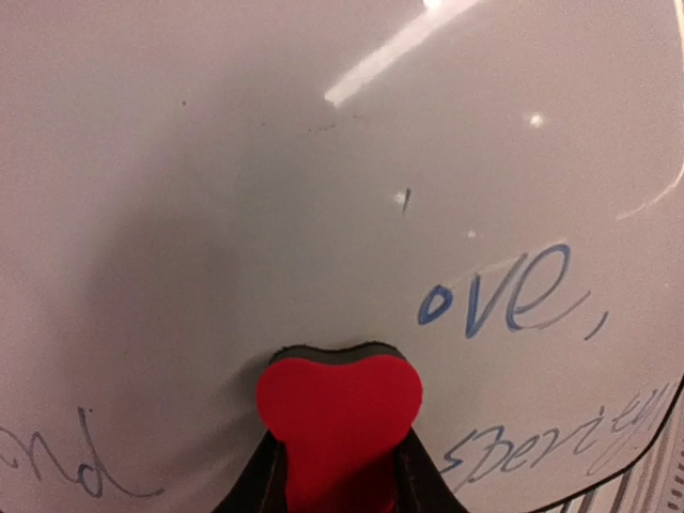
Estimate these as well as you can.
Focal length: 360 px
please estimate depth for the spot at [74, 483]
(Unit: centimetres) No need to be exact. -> About 10 cm
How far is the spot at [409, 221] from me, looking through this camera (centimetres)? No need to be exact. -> About 9 cm
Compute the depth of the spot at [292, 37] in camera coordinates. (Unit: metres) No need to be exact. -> About 0.07 m
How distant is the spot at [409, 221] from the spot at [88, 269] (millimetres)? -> About 84 mm
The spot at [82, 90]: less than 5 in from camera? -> Yes
